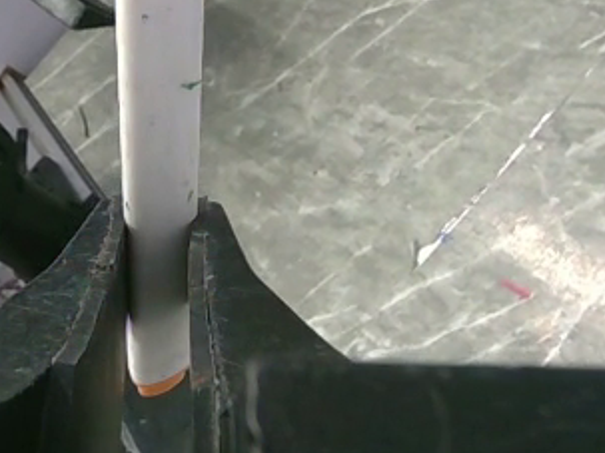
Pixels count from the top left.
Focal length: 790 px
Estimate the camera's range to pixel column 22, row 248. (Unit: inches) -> Approx. 21.0 inches
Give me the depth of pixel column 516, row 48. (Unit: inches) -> Approx. 17.2 inches
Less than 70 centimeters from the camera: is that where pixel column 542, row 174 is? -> Yes
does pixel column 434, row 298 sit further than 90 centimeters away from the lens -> No
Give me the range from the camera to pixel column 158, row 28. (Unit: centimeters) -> Approx. 10.6 centimeters
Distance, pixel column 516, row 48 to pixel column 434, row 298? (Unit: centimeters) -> Approx. 14.7 centimeters
